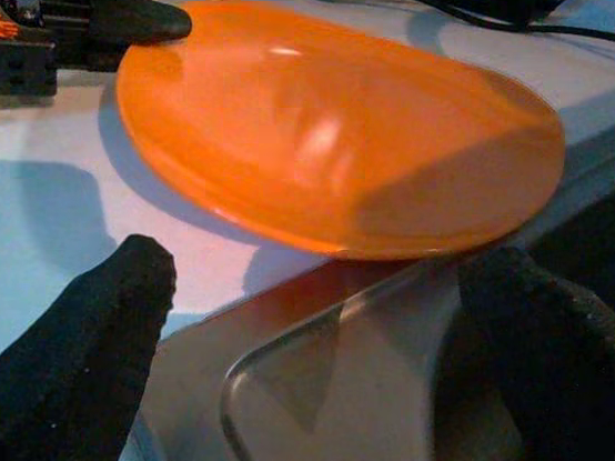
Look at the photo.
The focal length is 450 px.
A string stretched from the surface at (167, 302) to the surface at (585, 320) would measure 7.8 centimetres.
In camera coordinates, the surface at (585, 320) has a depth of 7.0 centimetres.
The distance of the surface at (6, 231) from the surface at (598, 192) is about 28.5 centimetres.
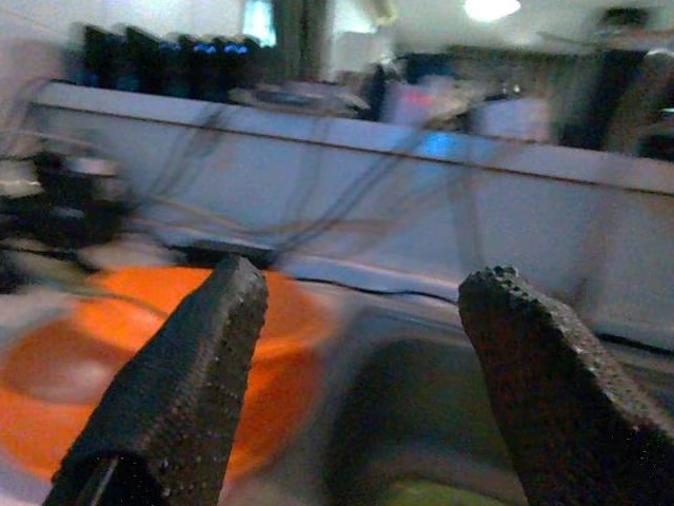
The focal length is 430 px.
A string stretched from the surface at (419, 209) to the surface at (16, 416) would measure 46.1 centimetres.
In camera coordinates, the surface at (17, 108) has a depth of 70.3 centimetres.
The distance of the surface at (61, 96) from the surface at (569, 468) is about 85.5 centimetres.
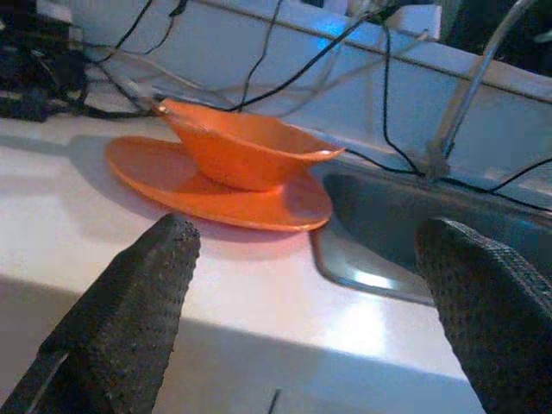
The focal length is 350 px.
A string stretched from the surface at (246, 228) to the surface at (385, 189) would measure 38.2 centimetres.
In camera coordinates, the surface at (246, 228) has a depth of 30.4 centimetres.
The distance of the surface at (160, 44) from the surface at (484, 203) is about 65.9 centimetres.
